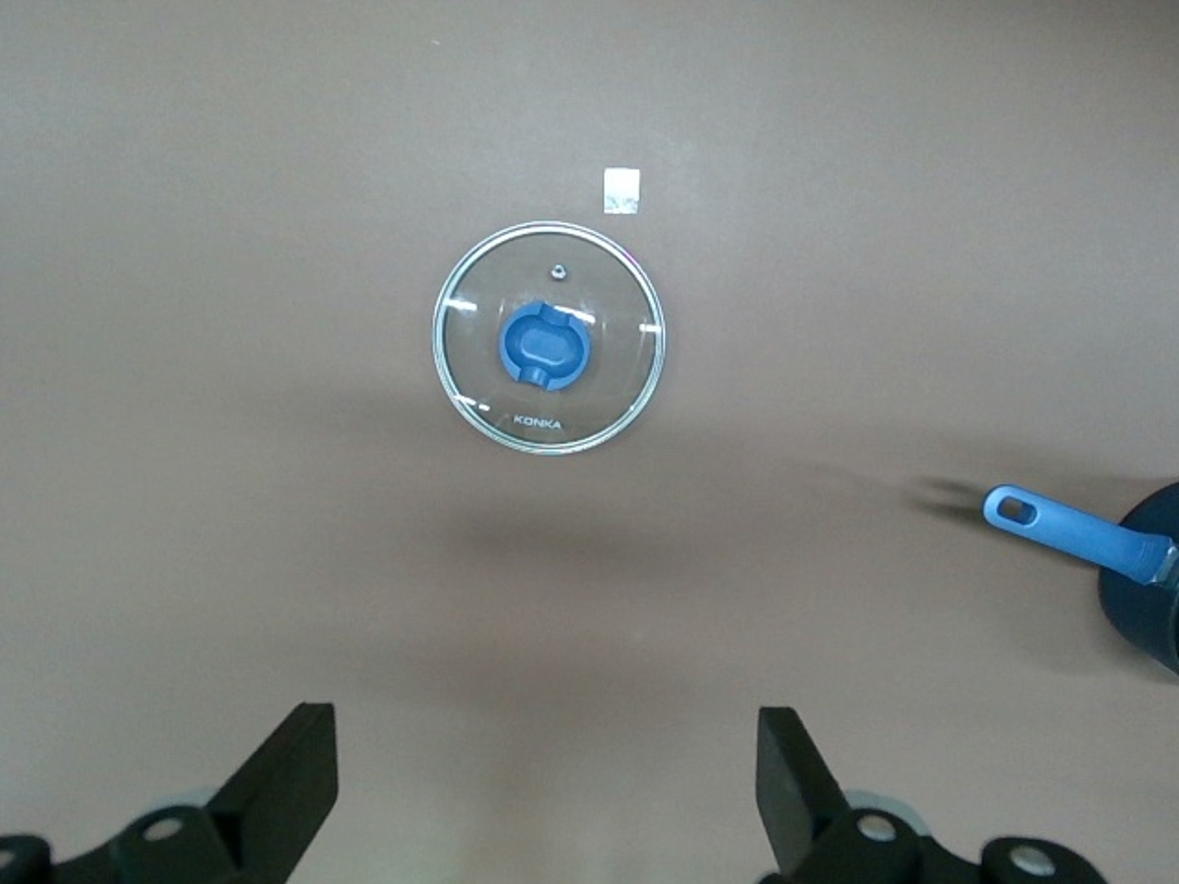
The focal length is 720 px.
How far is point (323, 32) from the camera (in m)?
0.480
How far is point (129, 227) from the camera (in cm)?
50.7
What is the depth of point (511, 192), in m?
0.505
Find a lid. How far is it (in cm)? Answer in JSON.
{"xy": [549, 337], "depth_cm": 51.3}
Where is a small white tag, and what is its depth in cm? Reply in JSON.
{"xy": [625, 186], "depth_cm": 50.5}
